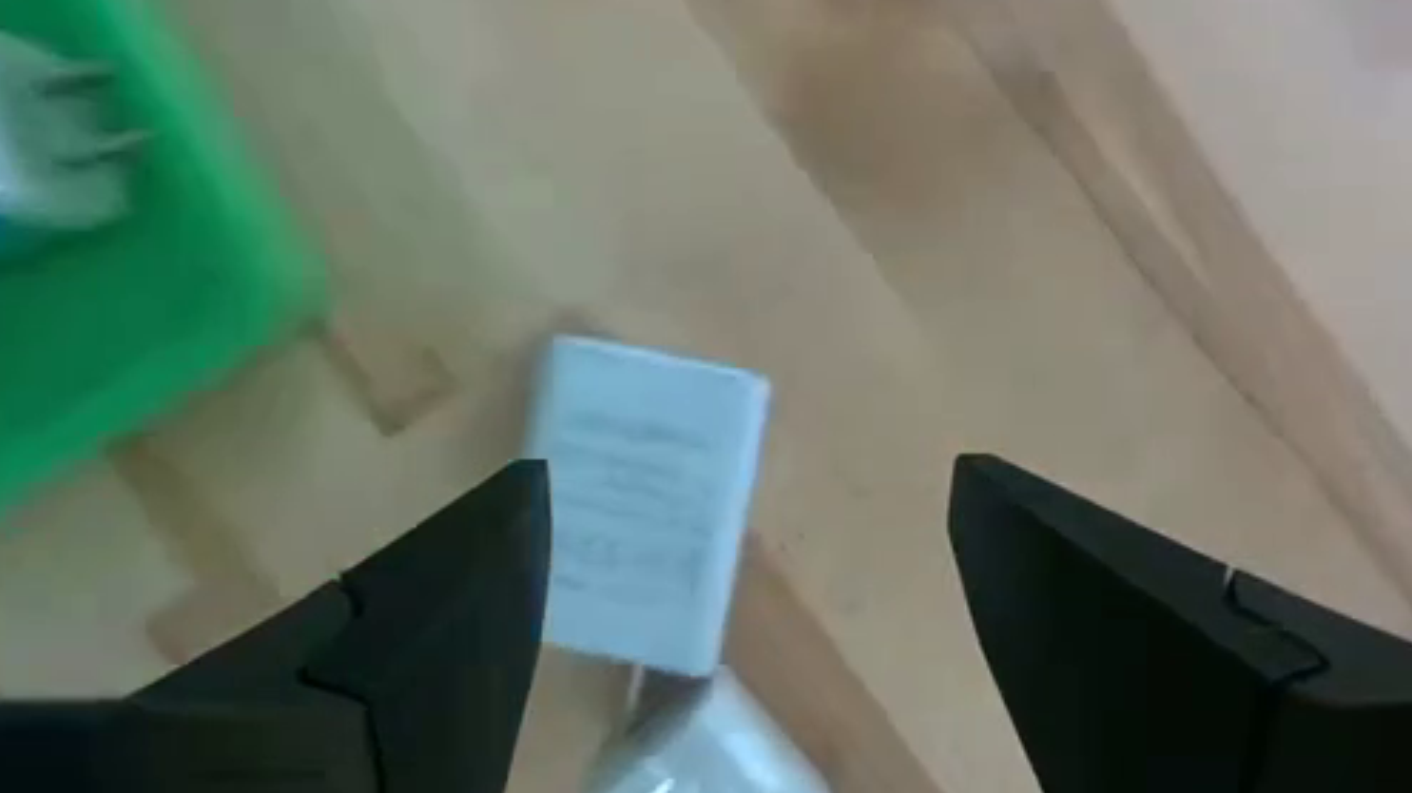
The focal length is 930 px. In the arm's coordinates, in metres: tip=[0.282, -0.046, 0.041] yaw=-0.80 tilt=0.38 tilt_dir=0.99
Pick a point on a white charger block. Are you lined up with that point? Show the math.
White charger block: at (646, 500)
Going straight down, the gripper lands at: (771, 460)
Offset right in the image ~ -0.019 m
Offset up in the image ~ -0.004 m
Image right, in the arm's axes = (cos(yaw), sin(yaw)) = (cos(-0.80), sin(-0.80)) = (0.697, -0.717)
Image up, in the arm's axes = (-sin(yaw), cos(yaw)) = (0.717, 0.697)
Move = offset right * image right + offset up * image up = -0.019 * (0.697, -0.717) + (-0.004) * (0.717, 0.697) = (-0.016, 0.011) m
Goal = tip + move = (0.282, -0.046) + (-0.016, 0.011) = (0.266, -0.035) m
Length of the move = sqrt((-0.016)**2 + 0.011**2) = 0.019 m
Lined up (within 0.02 m)? 0.019 < 0.02, so yes
